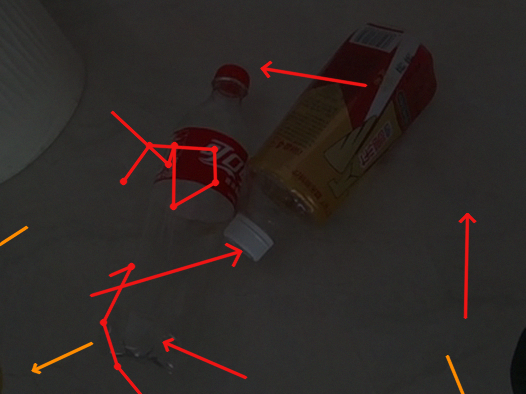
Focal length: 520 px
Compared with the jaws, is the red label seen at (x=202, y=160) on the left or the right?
left
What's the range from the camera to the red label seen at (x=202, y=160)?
~36.4 cm
